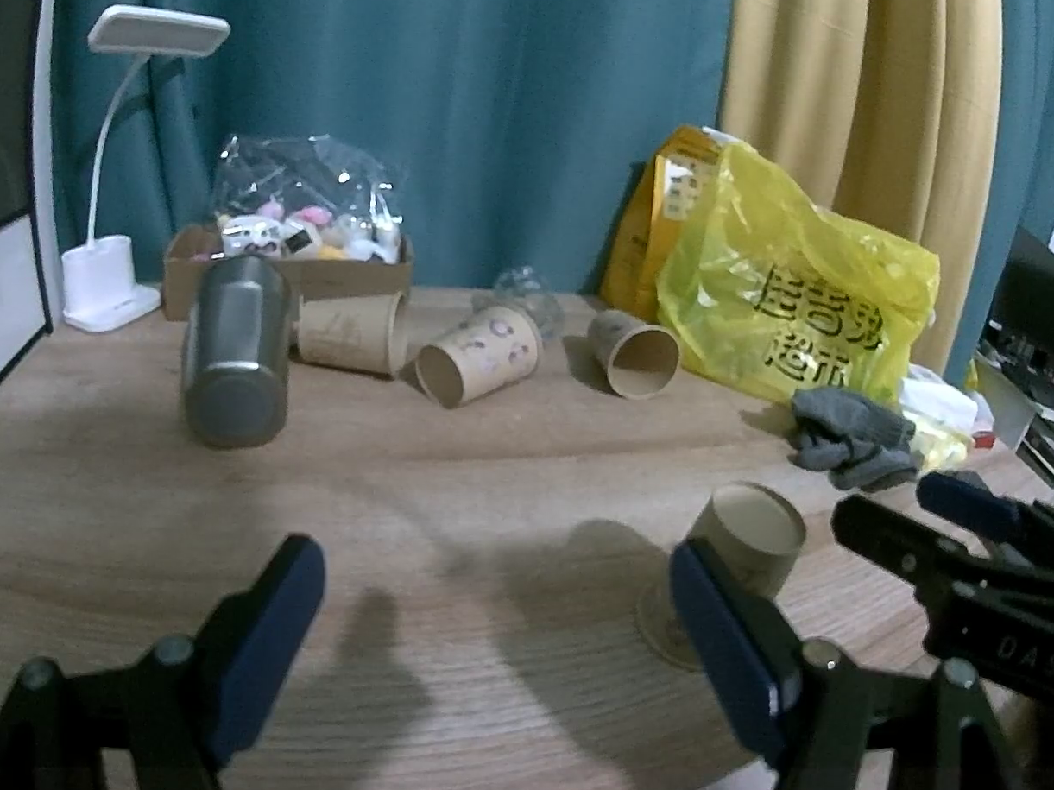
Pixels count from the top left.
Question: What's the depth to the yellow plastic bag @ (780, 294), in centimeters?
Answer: I'd say 51 cm.

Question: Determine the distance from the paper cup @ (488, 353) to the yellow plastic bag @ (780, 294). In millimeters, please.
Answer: About 347 mm.

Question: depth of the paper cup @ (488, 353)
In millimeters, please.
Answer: Looks like 403 mm.

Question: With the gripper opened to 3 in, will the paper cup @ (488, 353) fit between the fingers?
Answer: yep

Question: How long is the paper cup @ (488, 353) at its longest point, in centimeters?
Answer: 10 cm end to end.

